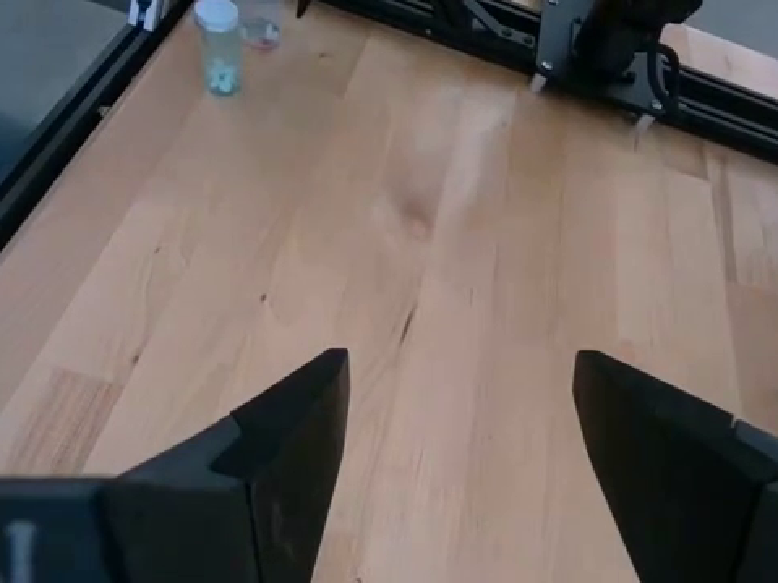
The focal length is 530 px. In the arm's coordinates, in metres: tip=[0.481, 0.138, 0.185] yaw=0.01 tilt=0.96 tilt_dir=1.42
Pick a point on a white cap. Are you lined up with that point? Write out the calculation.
White cap: pixel (222, 25)
Spot straight below the gripper: (349, 528)
Offset right in the image: about -0.111 m
Offset up in the image: about 0.285 m
Image right, in the arm's axes = (cos(yaw), sin(yaw)) = (cos(0.01), sin(0.01)) = (1.000, 0.010)
Image up, in the arm's axes = (-sin(yaw), cos(yaw)) = (-0.010, 1.000)
Move = offset right * image right + offset up * image up = -0.111 * (1.000, 0.010) + 0.285 * (-0.010, 1.000) = (-0.114, 0.284) m
Goal = tip + move = (0.481, 0.138) + (-0.114, 0.284) = (0.367, 0.422) m
Distance to move = sqrt((-0.114)^2 + 0.284^2) = 0.306 m
Lined up (within 0.02 m)? 0.306 >= 0.02, so no
